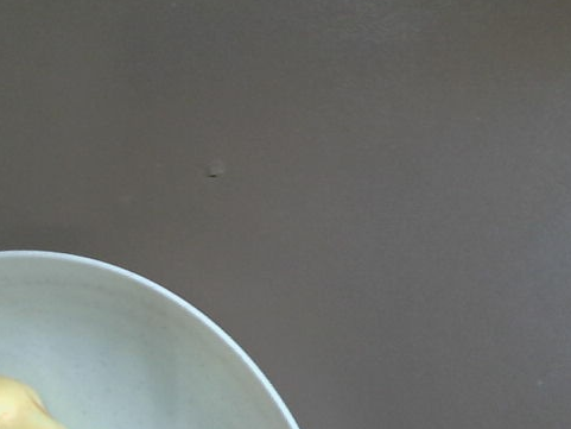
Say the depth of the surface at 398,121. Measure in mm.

196

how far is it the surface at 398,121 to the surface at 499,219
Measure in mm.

48

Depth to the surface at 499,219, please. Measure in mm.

188

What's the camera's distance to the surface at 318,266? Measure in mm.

191

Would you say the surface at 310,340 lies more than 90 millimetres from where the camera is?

yes

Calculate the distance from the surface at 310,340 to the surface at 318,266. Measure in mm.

25

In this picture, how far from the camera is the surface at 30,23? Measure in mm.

216

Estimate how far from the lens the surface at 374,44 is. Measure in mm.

201

